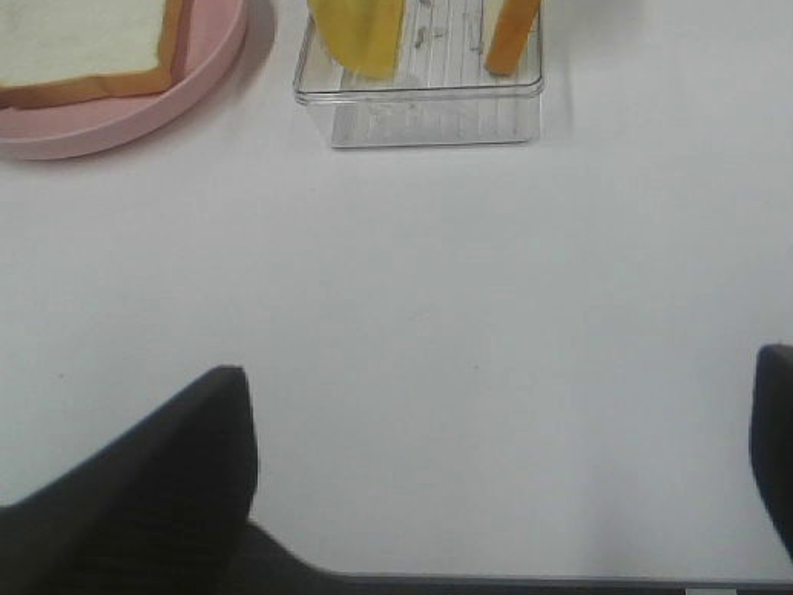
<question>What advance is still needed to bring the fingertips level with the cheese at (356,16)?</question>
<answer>39.8 cm</answer>
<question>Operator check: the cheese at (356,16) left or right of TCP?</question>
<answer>left</answer>
